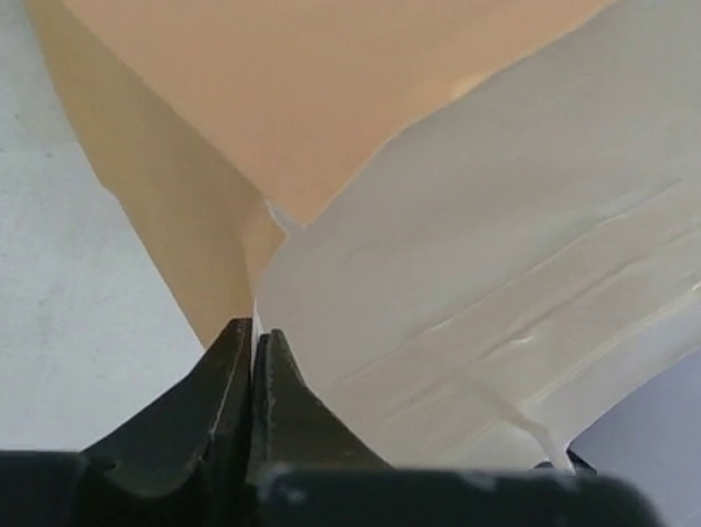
Looking at the surface at (86, 444) and the surface at (276, 348), the one further back is the surface at (86, 444).
From where the picture was taken, the surface at (48, 33) is about 0.29 meters away.
In this image, the depth of the surface at (69, 332) is roughly 0.39 meters.
The real-world distance between the surface at (664, 483) and the surface at (86, 444) is approximately 0.58 meters.
